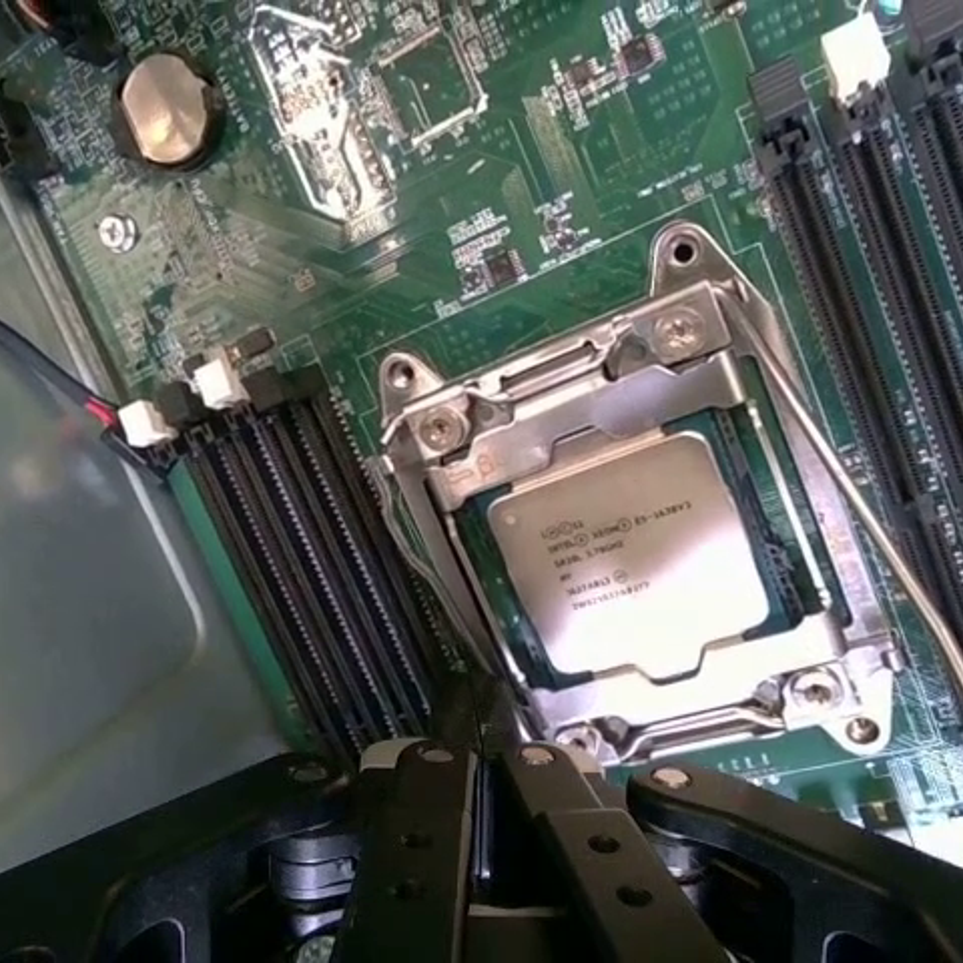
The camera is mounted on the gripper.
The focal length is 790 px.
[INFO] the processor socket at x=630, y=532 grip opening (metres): 0.043
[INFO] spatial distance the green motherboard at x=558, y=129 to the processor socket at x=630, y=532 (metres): 0.073
